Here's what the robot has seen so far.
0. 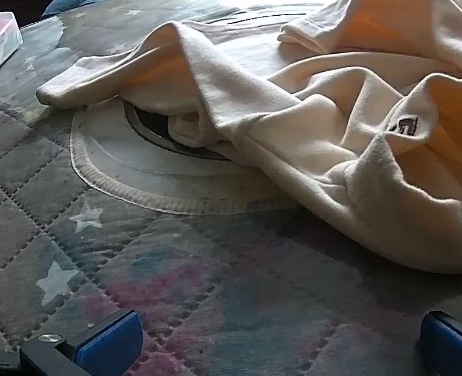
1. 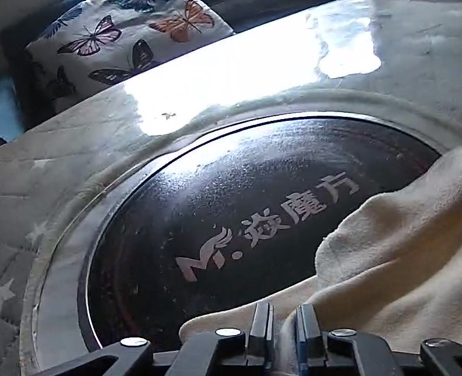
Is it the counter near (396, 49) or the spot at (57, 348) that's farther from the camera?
The counter near (396, 49)
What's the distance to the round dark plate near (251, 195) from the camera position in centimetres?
26 cm
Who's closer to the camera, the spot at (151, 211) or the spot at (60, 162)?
The spot at (151, 211)
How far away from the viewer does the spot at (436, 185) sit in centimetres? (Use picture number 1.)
18 cm
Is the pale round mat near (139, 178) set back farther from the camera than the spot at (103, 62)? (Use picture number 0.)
Nope
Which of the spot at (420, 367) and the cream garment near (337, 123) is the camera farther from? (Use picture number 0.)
The cream garment near (337, 123)
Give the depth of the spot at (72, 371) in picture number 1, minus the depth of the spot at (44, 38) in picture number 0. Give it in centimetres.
-44 cm
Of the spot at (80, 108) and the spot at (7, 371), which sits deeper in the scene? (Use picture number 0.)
The spot at (80, 108)
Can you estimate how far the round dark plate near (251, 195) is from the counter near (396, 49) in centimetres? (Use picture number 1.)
23 cm
